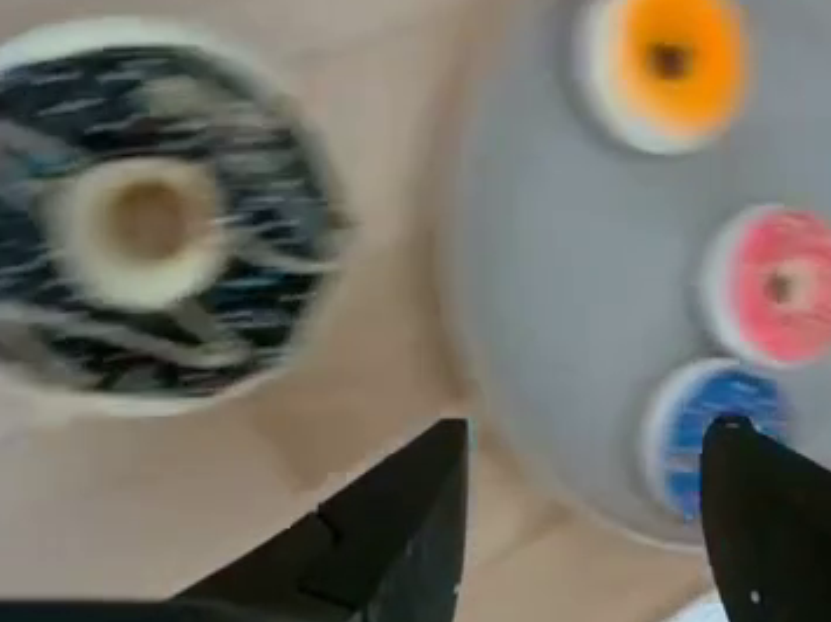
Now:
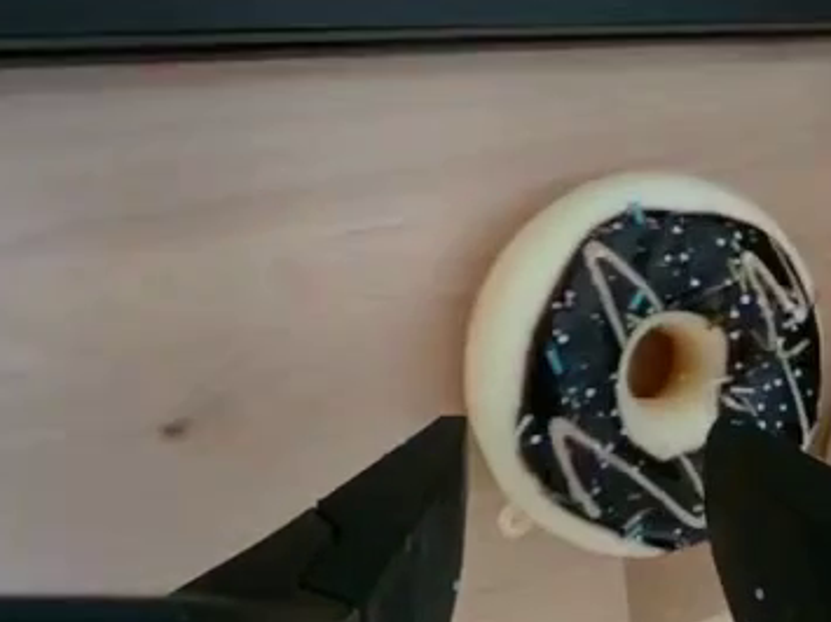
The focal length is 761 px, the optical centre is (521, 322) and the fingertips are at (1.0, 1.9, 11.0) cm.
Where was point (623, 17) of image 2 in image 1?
out of view
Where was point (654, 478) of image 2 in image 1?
[153, 330]
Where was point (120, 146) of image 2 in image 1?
out of view
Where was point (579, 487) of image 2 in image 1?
[60, 362]
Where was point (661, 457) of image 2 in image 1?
[151, 308]
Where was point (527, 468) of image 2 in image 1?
out of view
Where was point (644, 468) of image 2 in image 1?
[134, 324]
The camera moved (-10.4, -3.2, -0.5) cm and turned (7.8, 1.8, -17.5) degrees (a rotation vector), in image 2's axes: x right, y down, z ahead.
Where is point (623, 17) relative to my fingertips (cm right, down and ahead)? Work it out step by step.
In image 1: out of view, so can't triangulate
Depth ≈ 16.1 cm
Right of the camera = (x − centre x) × depth / focal length = (623 − 521) × 16.1 / 761 = 2.2 cm
Down from the camera = (y − centre y) × depth / focal length = (17 − 322) × 16.1 / 761 = -6.5 cm
From the fingertips = (right, down, depth) − fingertips = (2.2, -6.5, 16.1) − (1.0, 1.9, 11.0) = (1.2, -8.4, 5.1) cm
Between the fingers? no
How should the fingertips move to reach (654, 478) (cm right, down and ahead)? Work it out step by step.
In image 1: (153, 330)
Lens distortion: small
Corrected for the turn = (153, 330) rotated by (-7.8, -1.8, 17.5) degrees = (122, 316)
Disparity in x = 122 − 654 = -532 px
Pixels from centre = 122 − 521 = -399 px
Depth = (focal length × move right − pixels from centre × move ahead) / disparity = (761 × (-10.4) − (-399) × (-0.5)) / (-532) = (-7914.4 − 199.5) / (-532) = -8113.9 / (-532) = 15.3 cm
Right of the camera = (x − centre x) × depth / focal length = (654 − 521) × 15.3 / 761 = 2.7 cm
Down from the camera = (y − centre y) × depth / focal length = (478 − 322) × 15.3 / 761 = 3.1 cm
From the fingertips = (right, down, depth) − fingertips = (2.7, 3.1, 15.3) − (1.0, 1.9, 11.0) = (1.7, 1.2, 4.3) cm
Between the fingers? no
